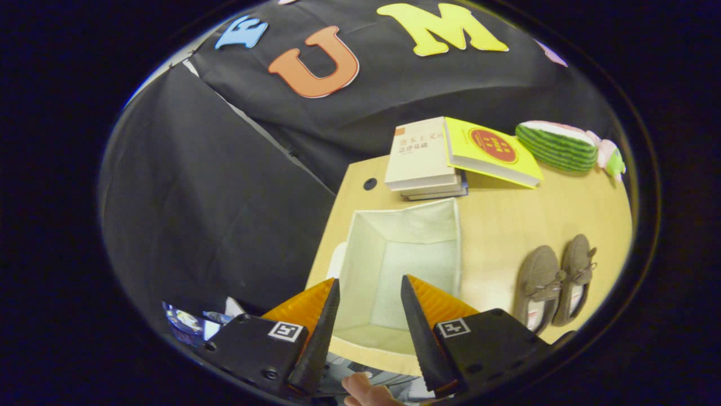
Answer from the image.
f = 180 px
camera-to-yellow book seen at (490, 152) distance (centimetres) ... 32
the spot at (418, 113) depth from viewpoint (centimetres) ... 53
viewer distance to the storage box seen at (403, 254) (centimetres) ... 41
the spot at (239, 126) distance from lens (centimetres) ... 62
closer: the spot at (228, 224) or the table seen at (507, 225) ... table seen at (507, 225)
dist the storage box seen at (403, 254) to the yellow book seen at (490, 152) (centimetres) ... 34
